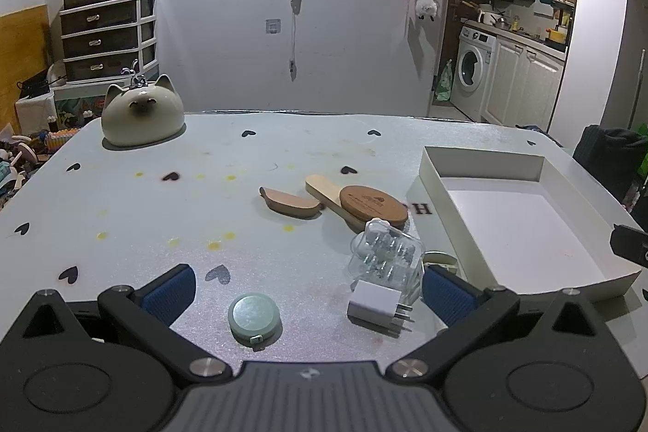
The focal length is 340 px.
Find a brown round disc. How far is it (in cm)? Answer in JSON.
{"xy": [367, 203], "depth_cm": 44.8}
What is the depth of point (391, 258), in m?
0.37
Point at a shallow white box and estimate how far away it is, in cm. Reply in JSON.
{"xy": [520, 228], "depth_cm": 44.7}
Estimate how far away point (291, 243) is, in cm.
41.6
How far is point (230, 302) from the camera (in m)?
0.33
